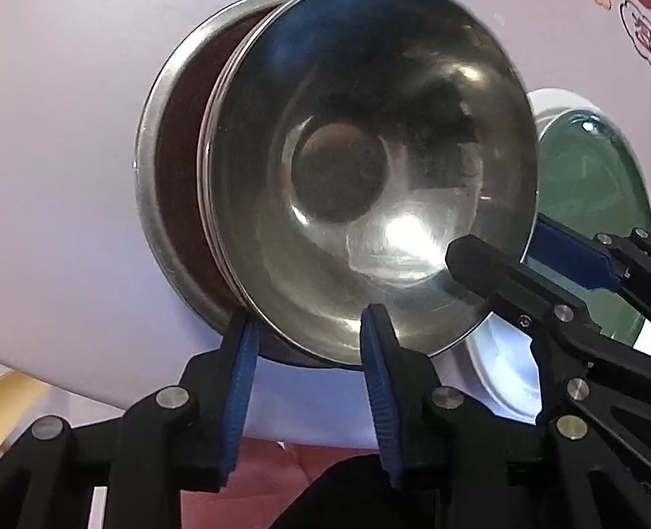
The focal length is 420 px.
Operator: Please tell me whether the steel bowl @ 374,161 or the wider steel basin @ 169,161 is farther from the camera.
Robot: The steel bowl.
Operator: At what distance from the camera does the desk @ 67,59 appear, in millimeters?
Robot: 149 mm.
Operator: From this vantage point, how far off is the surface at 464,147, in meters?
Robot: 0.156 m.
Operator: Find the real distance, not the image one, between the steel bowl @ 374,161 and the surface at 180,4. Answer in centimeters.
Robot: 12.1 cm.
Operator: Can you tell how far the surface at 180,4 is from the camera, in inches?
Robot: 6.5 in.
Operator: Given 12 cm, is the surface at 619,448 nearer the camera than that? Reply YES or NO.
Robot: YES.
